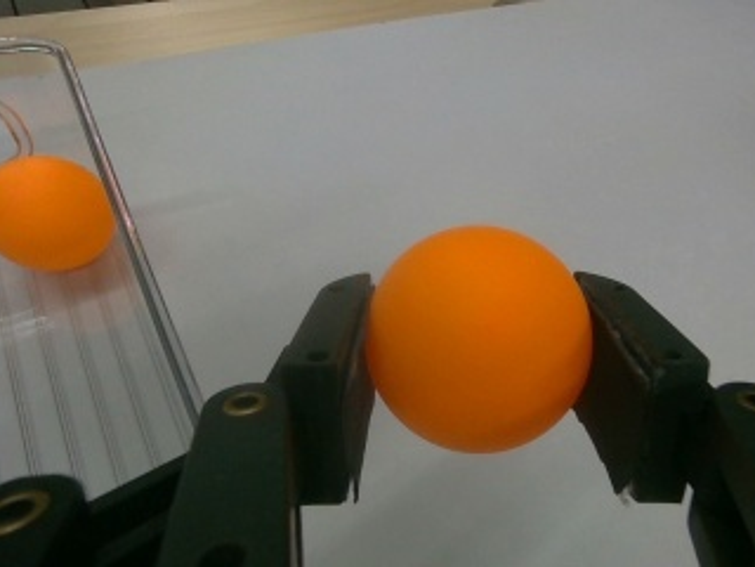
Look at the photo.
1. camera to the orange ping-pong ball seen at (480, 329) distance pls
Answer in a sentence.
I'd say 2.6 inches.
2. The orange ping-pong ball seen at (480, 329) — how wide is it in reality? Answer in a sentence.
I'd estimate 1.4 inches.
